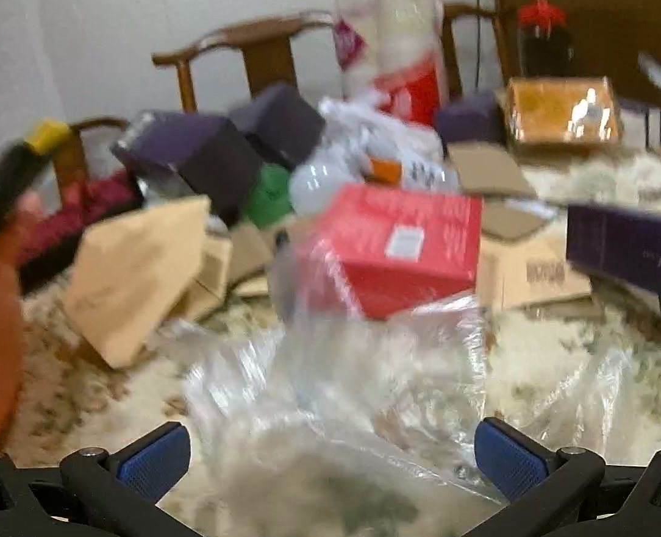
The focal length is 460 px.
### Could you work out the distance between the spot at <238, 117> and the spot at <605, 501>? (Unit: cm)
Approx. 39.7 cm.

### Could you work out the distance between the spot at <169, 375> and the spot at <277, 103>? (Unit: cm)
Approx. 24.2 cm.

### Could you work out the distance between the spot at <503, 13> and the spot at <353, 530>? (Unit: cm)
Approx. 134.2 cm.

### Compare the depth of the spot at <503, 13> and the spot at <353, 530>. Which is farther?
The spot at <503, 13>.

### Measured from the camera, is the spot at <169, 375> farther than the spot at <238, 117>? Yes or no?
No.

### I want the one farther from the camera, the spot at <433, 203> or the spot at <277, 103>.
The spot at <277, 103>.

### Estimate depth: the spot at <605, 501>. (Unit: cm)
Approx. 7.5 cm.

